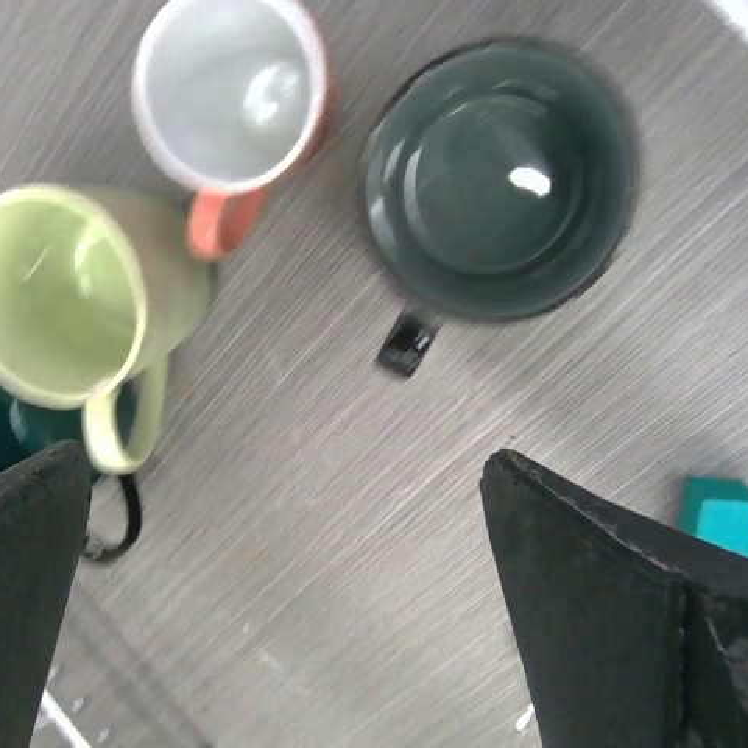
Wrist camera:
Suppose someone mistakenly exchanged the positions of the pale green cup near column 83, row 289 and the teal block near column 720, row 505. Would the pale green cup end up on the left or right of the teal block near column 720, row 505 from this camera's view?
Right.
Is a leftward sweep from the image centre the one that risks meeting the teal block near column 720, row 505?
No.
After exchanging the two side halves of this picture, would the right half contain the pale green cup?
Yes.
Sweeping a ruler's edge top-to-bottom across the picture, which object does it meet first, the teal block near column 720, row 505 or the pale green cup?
The pale green cup.
